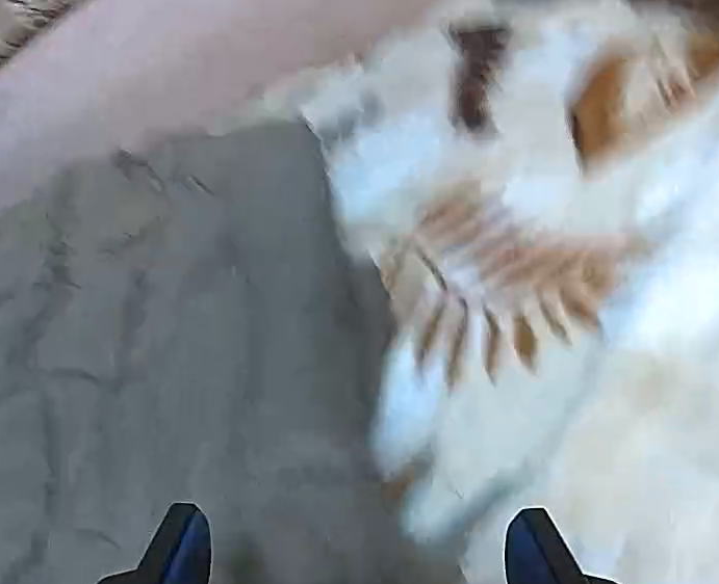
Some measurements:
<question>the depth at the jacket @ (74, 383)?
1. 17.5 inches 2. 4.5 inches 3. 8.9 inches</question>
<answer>3</answer>
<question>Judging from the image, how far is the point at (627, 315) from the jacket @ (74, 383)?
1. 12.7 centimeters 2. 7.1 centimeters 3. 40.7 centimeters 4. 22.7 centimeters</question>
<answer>4</answer>
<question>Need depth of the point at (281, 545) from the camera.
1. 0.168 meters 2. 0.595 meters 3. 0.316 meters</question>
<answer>1</answer>
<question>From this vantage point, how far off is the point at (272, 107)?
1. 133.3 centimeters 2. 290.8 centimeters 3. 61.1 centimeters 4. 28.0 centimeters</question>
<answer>3</answer>
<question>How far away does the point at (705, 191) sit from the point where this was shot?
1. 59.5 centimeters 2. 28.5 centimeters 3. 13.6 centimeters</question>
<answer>2</answer>
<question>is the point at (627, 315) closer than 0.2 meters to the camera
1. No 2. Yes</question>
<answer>1</answer>
